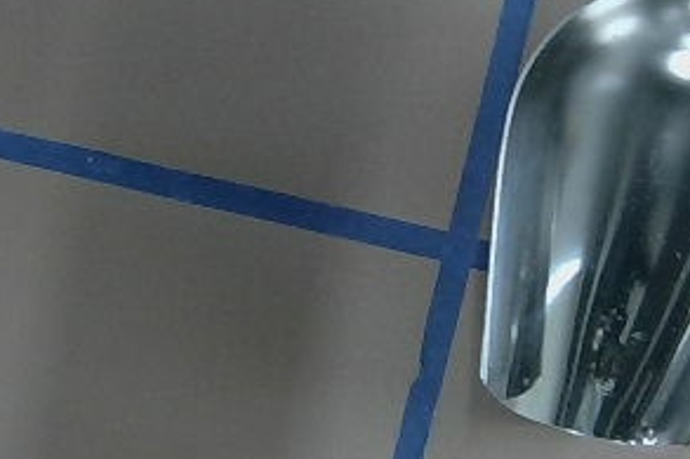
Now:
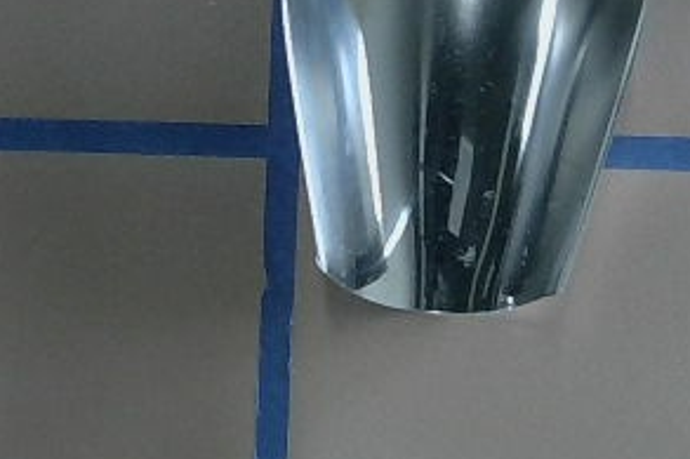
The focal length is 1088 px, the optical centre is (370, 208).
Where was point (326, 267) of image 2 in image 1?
[485, 371]
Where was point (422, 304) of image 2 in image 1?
[561, 422]
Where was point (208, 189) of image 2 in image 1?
[382, 278]
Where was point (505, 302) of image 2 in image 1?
[641, 437]
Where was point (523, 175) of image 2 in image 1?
[684, 329]
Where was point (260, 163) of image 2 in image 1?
[434, 264]
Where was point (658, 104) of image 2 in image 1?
out of view
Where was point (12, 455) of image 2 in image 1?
out of view
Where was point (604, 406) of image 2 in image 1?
out of view
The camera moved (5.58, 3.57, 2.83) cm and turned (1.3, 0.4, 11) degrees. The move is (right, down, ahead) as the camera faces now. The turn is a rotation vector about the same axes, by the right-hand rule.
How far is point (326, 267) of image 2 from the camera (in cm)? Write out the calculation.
In image 1: (485, 371)
Lens distortion: small
Without the rotation = (485, 371) rotated by (-1.3, -0.4, -11) degrees = (509, 372)
Shift in x = 509 - 326 = 183 px
Pixels from centre = 509 - 370 = 139 px
Depth = (focal length * move right - pixels from centre * move ahead) / shift = (1088 * 5.58 - 139 * 2.83) / 183 = (6071.04 - 393.37) / 183 = 5677.67 / 183 = 31.0 cm
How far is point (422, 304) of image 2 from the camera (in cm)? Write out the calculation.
In image 1: (561, 422)
Lens distortion: small
Without the rotation = (561, 422) rotated by (-1.3, -0.4, -11) degrees = (594, 407)
Shift in x = 594 - 422 = 172 px
Pixels from centre = 594 - 370 = 224 px
Depth = (focal length * move right - pixels from centre * move ahead) / shift = (1088 * 5.58 - 224 * 2.83) / 172 = (6071.04 - 633.92) / 172 = 5437.12 / 172 = 31.6 cm
